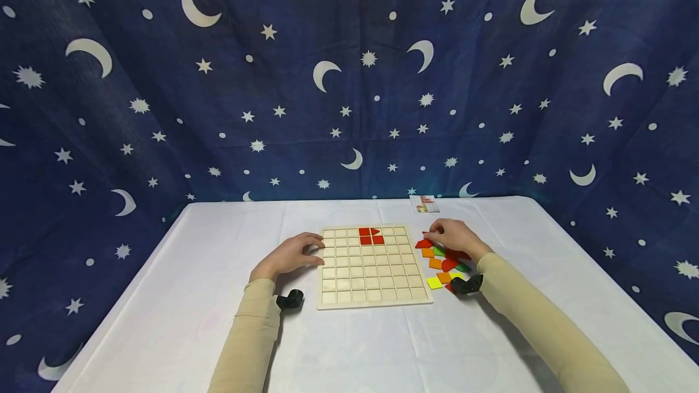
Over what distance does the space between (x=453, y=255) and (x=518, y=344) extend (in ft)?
0.66

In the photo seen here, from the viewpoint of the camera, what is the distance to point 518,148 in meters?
0.69

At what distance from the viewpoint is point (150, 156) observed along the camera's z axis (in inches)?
23.77

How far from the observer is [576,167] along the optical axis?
635mm

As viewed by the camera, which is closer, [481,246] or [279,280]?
[481,246]

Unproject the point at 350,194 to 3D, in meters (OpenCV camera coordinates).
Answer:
(0.008, -0.008, 0.745)

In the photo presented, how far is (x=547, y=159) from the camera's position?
695mm

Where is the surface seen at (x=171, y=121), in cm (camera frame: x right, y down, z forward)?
(-38.8, -18.5, 56.3)

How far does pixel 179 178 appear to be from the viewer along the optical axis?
685 mm

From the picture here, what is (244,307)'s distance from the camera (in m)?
0.41

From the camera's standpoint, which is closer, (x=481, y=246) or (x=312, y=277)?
(x=481, y=246)

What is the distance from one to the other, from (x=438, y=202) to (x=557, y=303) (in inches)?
13.73

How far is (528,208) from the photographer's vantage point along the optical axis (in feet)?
2.36

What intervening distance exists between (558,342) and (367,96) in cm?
58.3

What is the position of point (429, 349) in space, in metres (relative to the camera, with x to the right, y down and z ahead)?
(0.138, 0.284, 0.427)

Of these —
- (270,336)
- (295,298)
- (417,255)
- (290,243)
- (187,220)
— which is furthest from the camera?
(187,220)

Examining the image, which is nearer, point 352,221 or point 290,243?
point 290,243

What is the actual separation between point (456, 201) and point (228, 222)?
0.63 metres

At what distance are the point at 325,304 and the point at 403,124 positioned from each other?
49.3 centimetres

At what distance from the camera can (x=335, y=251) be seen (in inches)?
23.22

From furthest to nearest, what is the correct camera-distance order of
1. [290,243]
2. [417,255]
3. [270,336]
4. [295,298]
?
1. [417,255]
2. [290,243]
3. [295,298]
4. [270,336]

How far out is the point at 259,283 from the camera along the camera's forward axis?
1.426 feet

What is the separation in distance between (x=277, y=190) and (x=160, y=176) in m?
0.29
